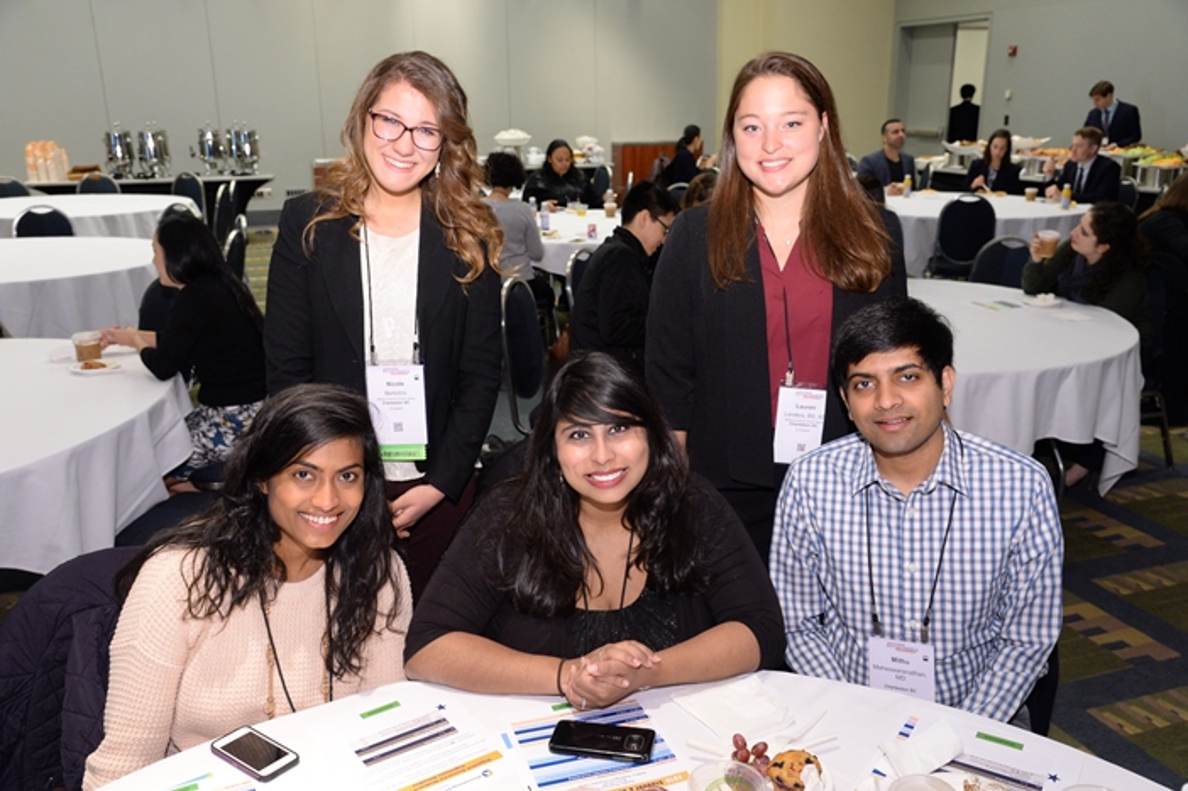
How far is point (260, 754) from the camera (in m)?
1.336
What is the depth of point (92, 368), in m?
3.266
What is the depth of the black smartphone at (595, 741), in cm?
136.3
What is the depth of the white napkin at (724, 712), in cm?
147.2
